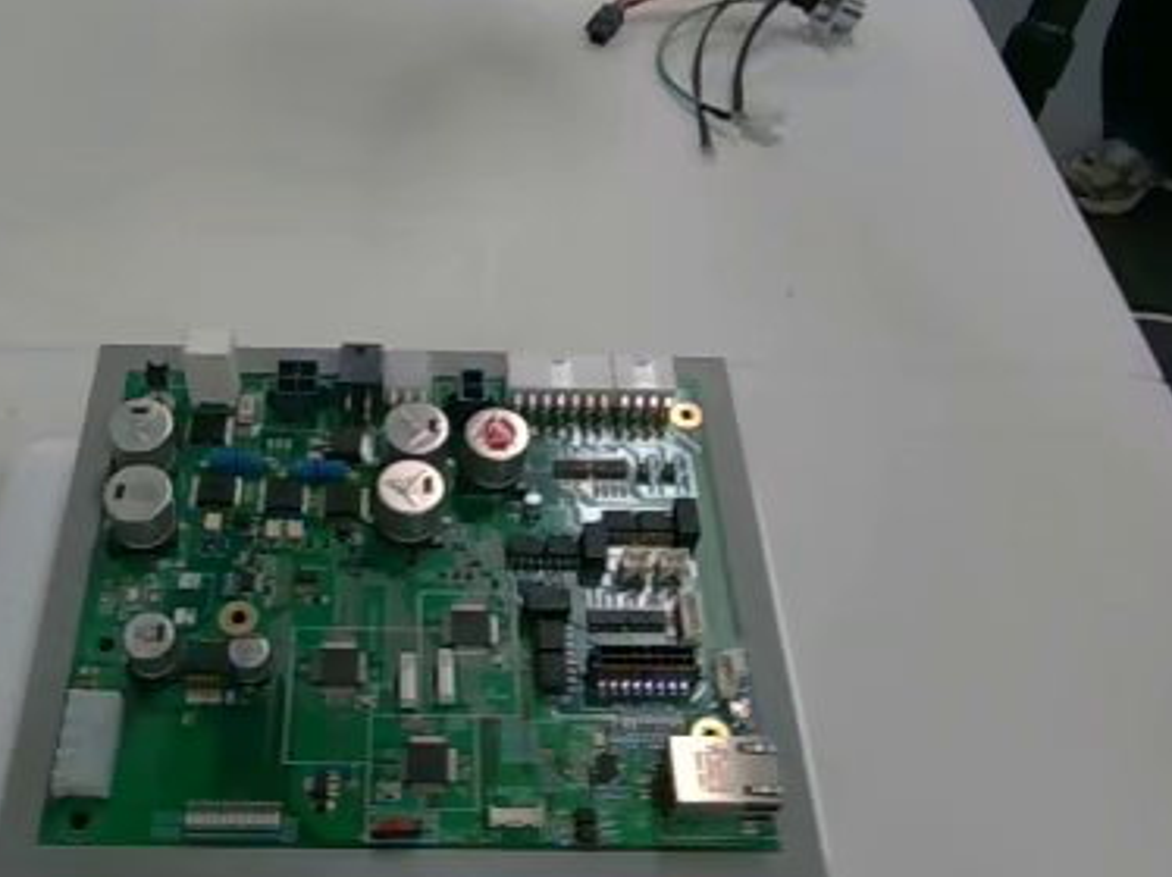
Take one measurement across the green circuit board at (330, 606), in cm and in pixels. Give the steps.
Real span ≈ 16.9 cm
Edge pixels: (83, 606), (734, 606)
Span in pixels = 734 - 83 = 651 px
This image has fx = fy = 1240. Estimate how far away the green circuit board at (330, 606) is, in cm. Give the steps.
Distance = focal length · real span / span in pixels = 1240 · 16.9 / 651 = 32.2 cm
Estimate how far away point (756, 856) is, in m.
0.283
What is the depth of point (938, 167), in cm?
67.4
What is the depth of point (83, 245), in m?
0.609
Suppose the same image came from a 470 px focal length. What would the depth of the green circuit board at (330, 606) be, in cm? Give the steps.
Distance = focal length · real span / span in pixels = 470 · 16.9 / 651 = 12.2 cm
